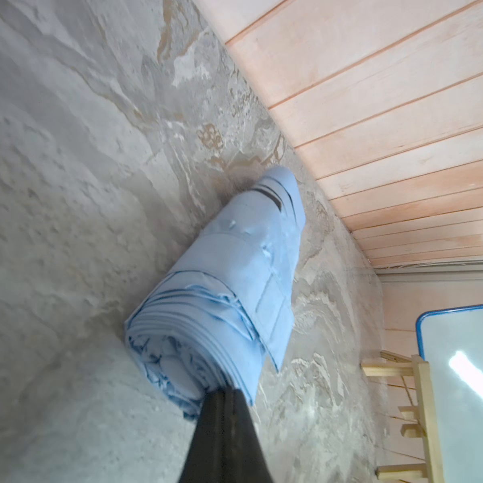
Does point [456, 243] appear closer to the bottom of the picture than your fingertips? No.
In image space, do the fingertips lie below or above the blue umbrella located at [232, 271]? In the camera image, the fingertips are below the blue umbrella located at [232, 271].
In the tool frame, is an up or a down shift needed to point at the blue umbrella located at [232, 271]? It's up.
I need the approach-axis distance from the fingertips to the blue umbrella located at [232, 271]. Around 1.2 in forward.
